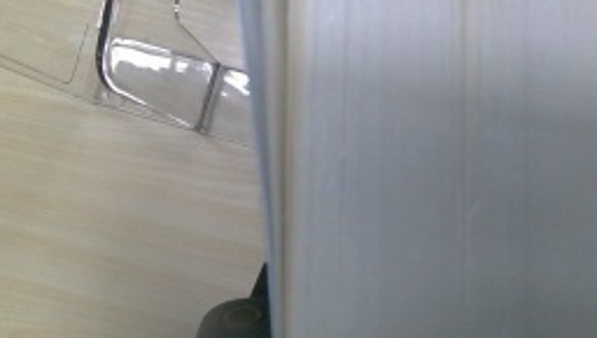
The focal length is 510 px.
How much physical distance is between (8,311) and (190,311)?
123 mm

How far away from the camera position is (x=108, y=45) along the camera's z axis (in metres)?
0.36

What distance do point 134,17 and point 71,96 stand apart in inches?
2.62

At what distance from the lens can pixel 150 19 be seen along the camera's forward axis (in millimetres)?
353

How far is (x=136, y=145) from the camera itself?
1.142 ft

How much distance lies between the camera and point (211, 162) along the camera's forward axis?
338mm

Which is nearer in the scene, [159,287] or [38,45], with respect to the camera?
[159,287]

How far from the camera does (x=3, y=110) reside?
36.7 cm

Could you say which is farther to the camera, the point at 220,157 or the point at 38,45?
the point at 38,45

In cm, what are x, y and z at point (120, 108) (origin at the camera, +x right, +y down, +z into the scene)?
(-11.4, -3.9, 35.2)

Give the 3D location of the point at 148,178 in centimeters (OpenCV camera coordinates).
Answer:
(-9.6, 0.7, 34.5)

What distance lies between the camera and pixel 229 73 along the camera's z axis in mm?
341

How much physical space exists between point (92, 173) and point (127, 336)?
0.11 m

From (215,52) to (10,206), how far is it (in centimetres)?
17.0

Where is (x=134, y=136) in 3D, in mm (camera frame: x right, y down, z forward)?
(-105, -20, 349)

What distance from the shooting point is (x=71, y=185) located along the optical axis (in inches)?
13.93

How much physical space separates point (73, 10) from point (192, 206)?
153 millimetres

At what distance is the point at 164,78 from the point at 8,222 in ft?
0.46

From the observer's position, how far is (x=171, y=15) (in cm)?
35.1

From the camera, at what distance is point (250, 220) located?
330 millimetres

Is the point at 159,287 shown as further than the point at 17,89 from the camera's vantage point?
No
